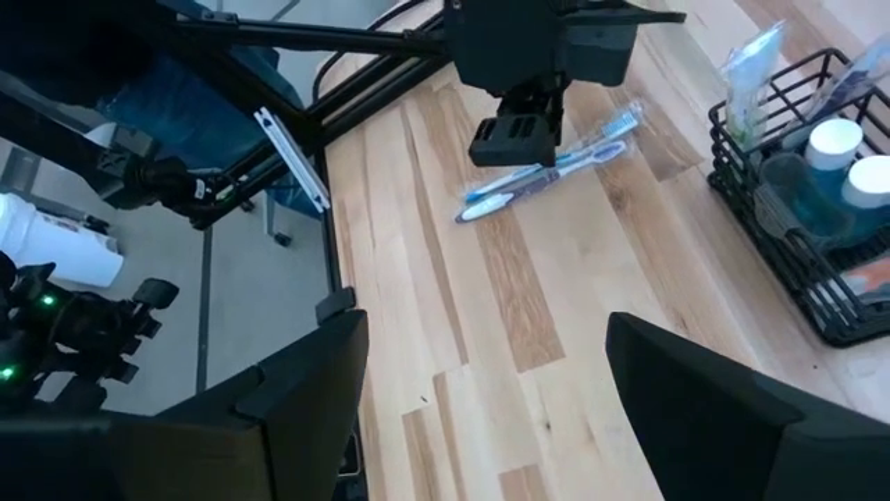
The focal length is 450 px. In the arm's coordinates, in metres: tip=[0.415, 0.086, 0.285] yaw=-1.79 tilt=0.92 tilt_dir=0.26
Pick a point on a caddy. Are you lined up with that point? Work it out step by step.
Caddy: at (815, 212)
Going straight down, the gripper lands at: (658, 414)
Gap right in the picture ≈ 0.114 m
Gap up in the picture ≈ 0.102 m
Picture right, in the arm's axes = (cos(yaw), sin(yaw)) = (cos(-1.79), sin(-1.79)) = (-0.217, -0.976)
Picture up, in the arm's axes = (-sin(yaw), cos(yaw)) = (0.976, -0.217)
Move = gap right · picture right + gap up · picture up = 0.114 · (-0.217, -0.976) + 0.102 · (0.976, -0.217) = (0.075, -0.133) m
Goal = tip + move = (0.415, 0.086) + (0.075, -0.133) = (0.490, -0.047) m
Distance to move = √(0.075² + (-0.133)²) = 0.153 m
Lined up (within 0.02 m)? 0.153 ≥ 0.02, so no
